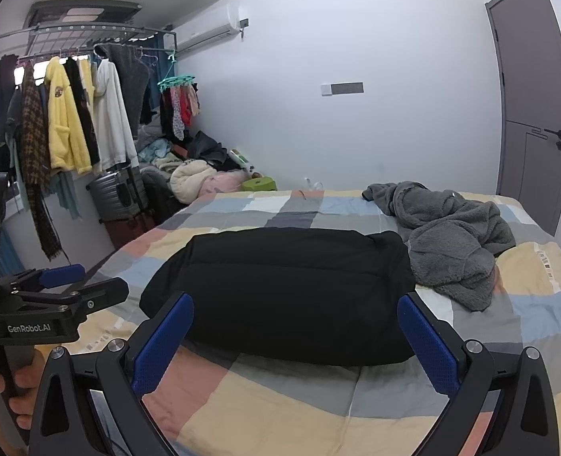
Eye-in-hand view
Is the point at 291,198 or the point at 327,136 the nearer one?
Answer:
the point at 291,198
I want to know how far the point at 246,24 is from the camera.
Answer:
1.59 m
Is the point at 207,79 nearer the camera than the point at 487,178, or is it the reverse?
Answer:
the point at 487,178
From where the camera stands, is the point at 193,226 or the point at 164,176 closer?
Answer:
the point at 193,226
